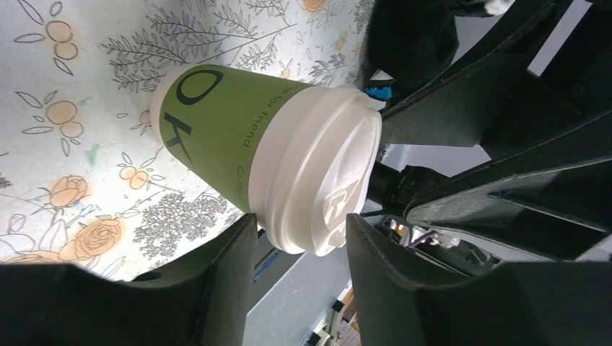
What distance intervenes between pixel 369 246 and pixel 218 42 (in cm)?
17.4

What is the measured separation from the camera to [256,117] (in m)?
0.137

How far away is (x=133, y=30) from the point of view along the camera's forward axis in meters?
0.160

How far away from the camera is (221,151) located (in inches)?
5.75

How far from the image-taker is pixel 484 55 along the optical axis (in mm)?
155

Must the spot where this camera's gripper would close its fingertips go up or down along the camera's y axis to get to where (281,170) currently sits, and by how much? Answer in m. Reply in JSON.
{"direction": "up", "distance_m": 0.021}

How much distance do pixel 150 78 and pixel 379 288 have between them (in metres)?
0.172

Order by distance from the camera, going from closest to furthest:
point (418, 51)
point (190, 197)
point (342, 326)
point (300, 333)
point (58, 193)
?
1. point (58, 193)
2. point (190, 197)
3. point (418, 51)
4. point (300, 333)
5. point (342, 326)

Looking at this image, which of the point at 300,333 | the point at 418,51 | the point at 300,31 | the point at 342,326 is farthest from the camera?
the point at 342,326

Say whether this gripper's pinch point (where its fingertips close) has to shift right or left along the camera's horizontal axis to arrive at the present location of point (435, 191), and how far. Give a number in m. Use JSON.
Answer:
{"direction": "right", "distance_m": 0.056}

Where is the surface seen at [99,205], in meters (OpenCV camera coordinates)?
(-0.124, 0.018, 0.184)

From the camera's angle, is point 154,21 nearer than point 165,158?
Yes

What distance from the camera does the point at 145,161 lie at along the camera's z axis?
19.7 centimetres

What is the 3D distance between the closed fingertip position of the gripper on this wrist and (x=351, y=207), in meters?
0.030

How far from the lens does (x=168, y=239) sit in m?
0.243

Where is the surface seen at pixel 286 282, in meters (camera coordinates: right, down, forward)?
(-0.033, 0.163, 0.478)

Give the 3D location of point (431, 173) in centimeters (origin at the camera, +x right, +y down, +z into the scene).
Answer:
(18.3, -0.4, 45.8)

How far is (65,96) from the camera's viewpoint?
147 millimetres

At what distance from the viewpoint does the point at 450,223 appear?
141 mm

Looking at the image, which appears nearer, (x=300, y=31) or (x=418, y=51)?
(x=300, y=31)

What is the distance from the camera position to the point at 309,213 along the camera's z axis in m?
0.126

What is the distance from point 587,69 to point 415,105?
7.6 centimetres

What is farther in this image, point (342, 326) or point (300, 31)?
point (342, 326)

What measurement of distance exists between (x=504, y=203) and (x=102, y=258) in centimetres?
23.3

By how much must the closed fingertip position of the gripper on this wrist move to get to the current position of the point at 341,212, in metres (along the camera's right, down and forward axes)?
(0.019, -0.001, 0.005)

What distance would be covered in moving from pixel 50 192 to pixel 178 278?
13.9 centimetres

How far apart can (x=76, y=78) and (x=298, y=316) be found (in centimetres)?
56.9
